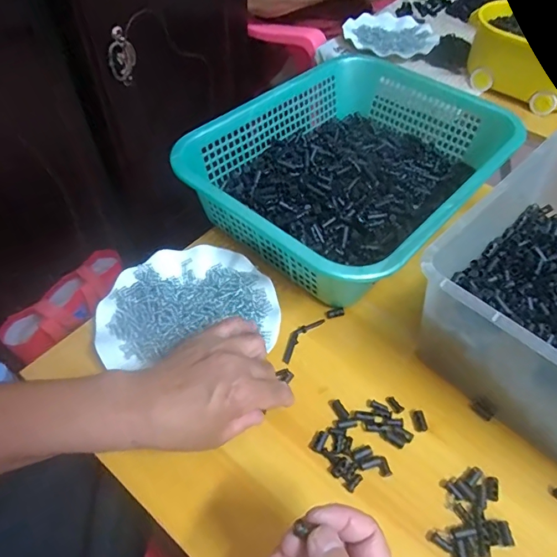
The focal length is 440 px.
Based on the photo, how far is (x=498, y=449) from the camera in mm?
408

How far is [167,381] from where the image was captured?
1.101 feet

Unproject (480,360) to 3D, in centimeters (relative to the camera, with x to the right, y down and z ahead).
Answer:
(17.7, 7.2, 38.9)

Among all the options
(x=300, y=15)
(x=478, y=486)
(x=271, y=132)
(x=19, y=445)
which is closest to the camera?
(x=19, y=445)

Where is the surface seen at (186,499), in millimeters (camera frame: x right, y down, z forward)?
(-77, 184, 370)

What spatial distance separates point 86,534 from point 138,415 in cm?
17.7

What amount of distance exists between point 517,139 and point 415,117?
0.16 m

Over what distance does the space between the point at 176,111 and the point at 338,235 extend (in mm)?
531

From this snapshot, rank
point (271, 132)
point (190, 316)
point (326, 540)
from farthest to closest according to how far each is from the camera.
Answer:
1. point (271, 132)
2. point (190, 316)
3. point (326, 540)

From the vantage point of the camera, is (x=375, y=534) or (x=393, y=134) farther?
(x=393, y=134)

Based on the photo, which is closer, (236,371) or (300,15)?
(236,371)

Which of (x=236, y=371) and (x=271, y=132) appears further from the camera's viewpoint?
(x=271, y=132)

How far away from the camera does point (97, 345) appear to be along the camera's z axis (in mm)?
434

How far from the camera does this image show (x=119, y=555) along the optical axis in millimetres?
409

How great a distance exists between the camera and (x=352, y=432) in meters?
0.41

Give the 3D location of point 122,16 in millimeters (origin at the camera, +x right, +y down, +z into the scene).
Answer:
(-243, -406, 687)

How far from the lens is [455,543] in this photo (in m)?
0.35

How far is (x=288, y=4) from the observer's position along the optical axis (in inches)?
37.07

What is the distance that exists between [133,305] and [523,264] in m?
0.42

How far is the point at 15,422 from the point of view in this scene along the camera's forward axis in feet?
1.01

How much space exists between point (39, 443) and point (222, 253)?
27.0 centimetres

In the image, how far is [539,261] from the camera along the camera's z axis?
1.561ft

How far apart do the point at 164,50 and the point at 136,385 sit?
66.2 centimetres
